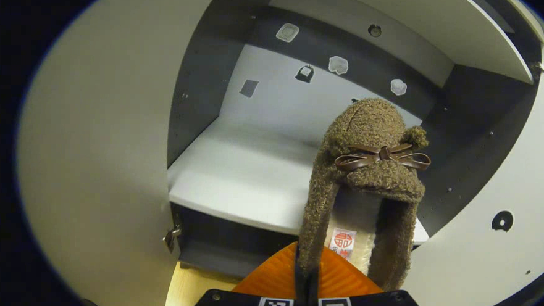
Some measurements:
Measure how much further back the spot at [262, 88] is relative to the spot at [218, 210].
9.7 cm
Measure how much further back the spot at [286, 125] is relative to the spot at [281, 45].
6.5 cm
Checking: how far is the spot at [218, 210] from the spot at [281, 45]?
24.5 cm
Find the distance between the spot at [307, 82] and the camera.
26.5 cm
What is the depth value of the spot at [351, 87]?
26.4 cm
How far off is the spot at [380, 29] from whoever took this picture?
20.3 cm
